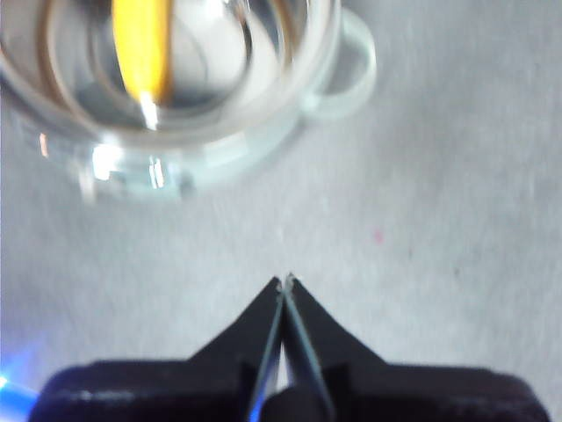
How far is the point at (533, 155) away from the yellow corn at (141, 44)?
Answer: 39.7 cm.
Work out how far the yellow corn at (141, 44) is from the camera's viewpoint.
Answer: 29.0 cm.
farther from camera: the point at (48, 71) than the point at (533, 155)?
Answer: No.
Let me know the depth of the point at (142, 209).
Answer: 36.6 cm.
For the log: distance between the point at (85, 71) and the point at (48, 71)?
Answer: 3.9 cm.
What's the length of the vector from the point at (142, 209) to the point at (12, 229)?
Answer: 11.0 cm.
